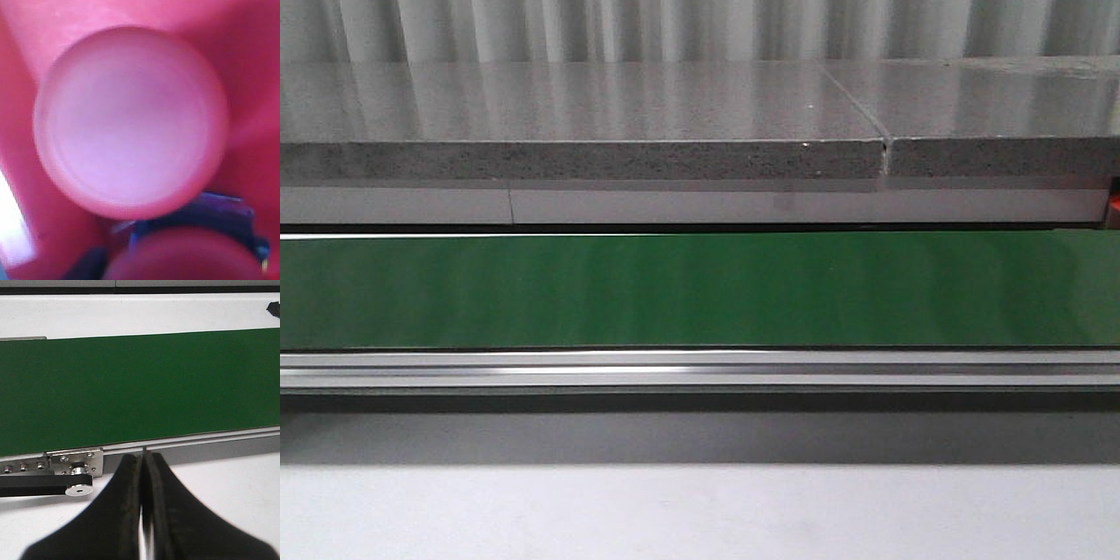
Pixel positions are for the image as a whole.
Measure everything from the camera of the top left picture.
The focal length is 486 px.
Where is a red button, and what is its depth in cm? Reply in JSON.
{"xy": [132, 121], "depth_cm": 9.5}
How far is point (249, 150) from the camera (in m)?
0.17
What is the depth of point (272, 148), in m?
0.17
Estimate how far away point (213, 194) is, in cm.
17.0
